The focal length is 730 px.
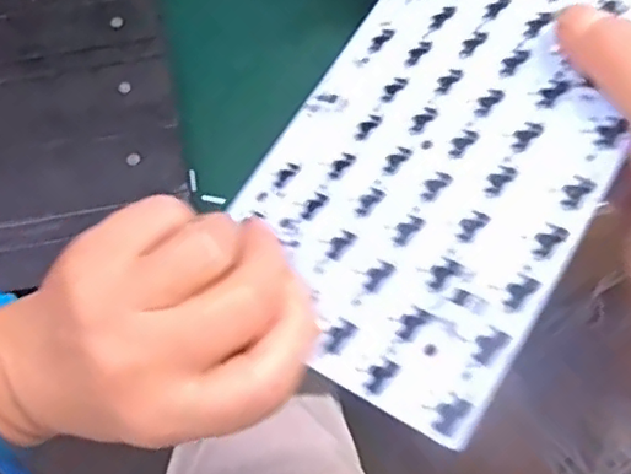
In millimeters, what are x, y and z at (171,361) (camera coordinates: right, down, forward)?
(-45, 38, 224)

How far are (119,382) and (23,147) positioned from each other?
0.866 feet

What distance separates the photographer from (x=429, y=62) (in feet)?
0.930

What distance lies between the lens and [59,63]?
18.16 inches

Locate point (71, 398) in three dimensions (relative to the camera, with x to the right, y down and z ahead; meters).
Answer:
(-0.084, 0.055, 0.248)

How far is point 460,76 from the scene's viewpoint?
0.274m

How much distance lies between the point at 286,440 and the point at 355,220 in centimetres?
38.6

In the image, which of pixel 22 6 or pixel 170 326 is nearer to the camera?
pixel 170 326

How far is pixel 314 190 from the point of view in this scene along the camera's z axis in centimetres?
27.1

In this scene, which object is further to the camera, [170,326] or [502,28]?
[502,28]

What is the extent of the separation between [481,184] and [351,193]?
0.046 metres

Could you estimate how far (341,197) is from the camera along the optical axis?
26.6 cm

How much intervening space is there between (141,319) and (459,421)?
0.099 m

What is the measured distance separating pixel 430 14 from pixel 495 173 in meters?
0.086

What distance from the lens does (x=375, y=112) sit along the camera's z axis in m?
0.280

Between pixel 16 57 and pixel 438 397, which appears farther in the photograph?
pixel 16 57

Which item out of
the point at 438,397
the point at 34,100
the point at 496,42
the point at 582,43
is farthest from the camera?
the point at 34,100

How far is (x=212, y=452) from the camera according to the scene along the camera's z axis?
0.618m

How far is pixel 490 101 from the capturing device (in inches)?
10.38

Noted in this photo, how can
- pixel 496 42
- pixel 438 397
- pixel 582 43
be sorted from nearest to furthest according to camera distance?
pixel 438 397, pixel 582 43, pixel 496 42

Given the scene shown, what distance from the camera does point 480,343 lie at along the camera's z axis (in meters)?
0.221

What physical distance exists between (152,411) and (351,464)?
41.3 centimetres

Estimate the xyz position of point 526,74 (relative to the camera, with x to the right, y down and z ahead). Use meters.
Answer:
(0.075, -0.058, 0.264)
